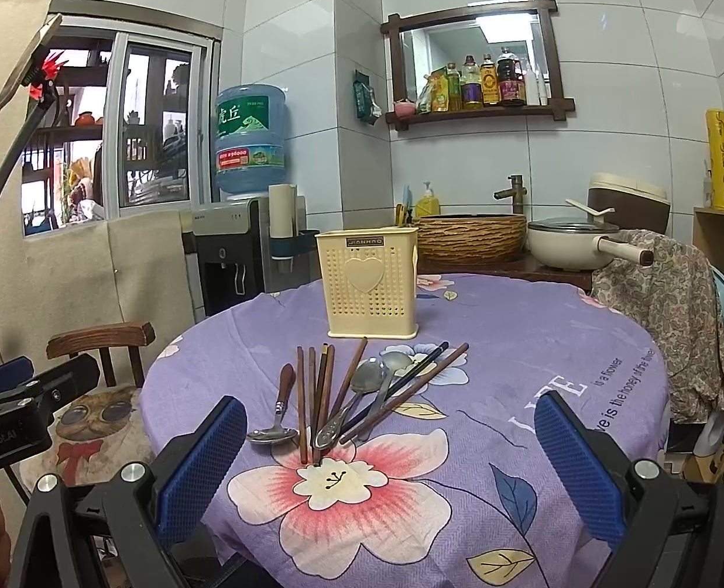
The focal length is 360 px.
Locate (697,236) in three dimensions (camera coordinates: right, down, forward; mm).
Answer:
(1260, -224, 902)

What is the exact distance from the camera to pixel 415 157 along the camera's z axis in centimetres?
144.8

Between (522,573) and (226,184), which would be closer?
(522,573)

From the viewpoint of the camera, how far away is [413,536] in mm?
182

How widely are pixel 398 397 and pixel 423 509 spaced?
0.147 metres

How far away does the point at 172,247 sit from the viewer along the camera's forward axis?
1.162 m

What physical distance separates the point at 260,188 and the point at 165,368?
33.84 inches

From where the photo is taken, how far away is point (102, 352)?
23.84 inches

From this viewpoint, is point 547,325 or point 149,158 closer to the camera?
point 547,325

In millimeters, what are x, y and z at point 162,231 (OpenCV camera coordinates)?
(-709, -218, 1119)

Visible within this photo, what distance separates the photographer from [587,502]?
0.067 meters

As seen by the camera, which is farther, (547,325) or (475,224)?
(475,224)

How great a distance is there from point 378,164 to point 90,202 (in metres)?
1.124

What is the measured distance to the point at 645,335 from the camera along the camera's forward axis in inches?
15.97

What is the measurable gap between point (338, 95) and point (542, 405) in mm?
1267

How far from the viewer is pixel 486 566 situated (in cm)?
16.2

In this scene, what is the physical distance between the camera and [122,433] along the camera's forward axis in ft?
1.486

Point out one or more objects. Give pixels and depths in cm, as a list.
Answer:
- purple flowered cloth [539, 367]: 36.3 cm
- brown handle [287, 381]: 39.4 cm
- cream perforated utensil holder [368, 287]: 51.0 cm
